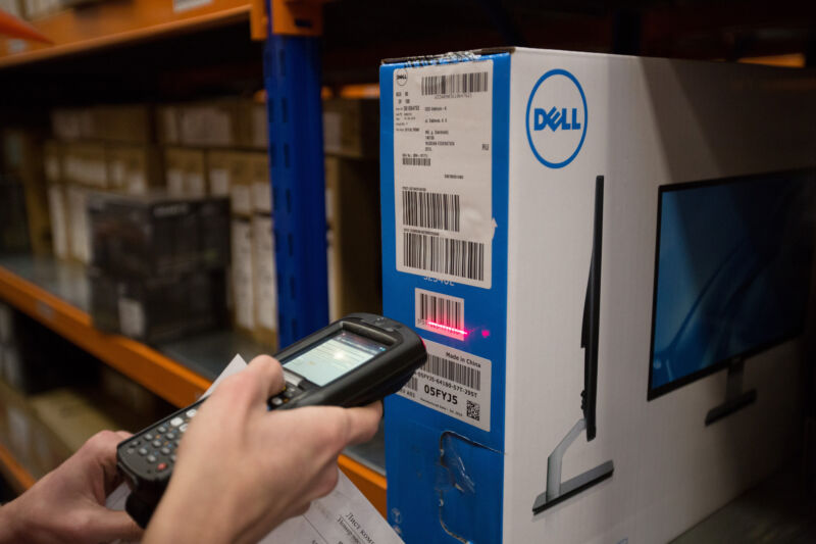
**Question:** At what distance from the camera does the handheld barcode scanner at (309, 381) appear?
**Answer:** 61.6 cm

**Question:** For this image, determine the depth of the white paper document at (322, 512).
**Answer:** 64.2 cm

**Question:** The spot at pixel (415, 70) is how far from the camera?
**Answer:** 61.8 cm

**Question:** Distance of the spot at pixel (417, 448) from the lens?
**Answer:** 66.9 cm

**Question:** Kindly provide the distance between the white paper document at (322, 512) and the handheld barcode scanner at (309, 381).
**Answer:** 9.4 cm

